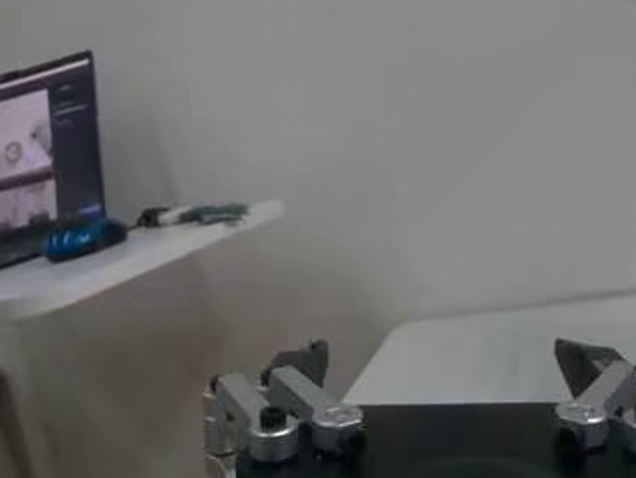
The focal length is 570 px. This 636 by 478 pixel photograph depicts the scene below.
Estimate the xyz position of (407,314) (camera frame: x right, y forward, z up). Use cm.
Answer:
(12.7, 79.0, -10.6)

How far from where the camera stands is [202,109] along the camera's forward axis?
837 millimetres

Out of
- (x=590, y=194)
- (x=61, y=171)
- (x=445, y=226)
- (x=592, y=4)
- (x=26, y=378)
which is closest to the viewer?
(x=592, y=4)

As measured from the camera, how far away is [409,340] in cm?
70.7

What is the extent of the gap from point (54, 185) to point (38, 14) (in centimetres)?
29.9

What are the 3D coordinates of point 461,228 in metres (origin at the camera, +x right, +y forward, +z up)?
(0.189, 0.728, 0.013)

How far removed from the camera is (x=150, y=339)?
97.6 cm

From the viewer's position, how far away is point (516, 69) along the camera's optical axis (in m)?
0.65

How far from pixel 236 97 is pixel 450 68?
30.4 cm

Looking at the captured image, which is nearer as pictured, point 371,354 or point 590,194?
point 590,194

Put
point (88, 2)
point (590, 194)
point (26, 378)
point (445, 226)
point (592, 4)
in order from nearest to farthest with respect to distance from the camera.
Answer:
point (592, 4)
point (590, 194)
point (445, 226)
point (88, 2)
point (26, 378)

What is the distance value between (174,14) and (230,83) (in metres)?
0.12

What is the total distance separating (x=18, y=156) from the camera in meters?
0.82

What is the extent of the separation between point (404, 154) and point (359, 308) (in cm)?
23.1

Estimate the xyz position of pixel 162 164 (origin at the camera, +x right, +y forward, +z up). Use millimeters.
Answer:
(-225, 887, 111)

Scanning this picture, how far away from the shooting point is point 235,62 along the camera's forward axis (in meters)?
0.80

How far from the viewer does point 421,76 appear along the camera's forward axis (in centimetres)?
69.8

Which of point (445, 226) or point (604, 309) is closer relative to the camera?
point (604, 309)

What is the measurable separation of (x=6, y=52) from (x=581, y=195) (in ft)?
2.90

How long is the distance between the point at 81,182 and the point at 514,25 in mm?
575

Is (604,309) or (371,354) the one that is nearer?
(604,309)

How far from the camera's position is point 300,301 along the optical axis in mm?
852

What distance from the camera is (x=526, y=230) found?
69.3 cm
